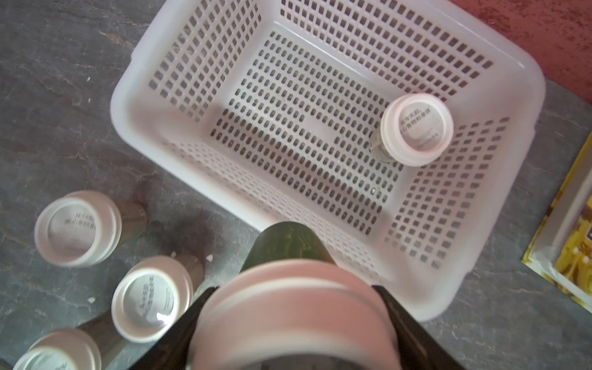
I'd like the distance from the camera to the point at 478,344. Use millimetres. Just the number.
283
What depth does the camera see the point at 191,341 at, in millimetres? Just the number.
67
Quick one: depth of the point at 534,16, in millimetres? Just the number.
282
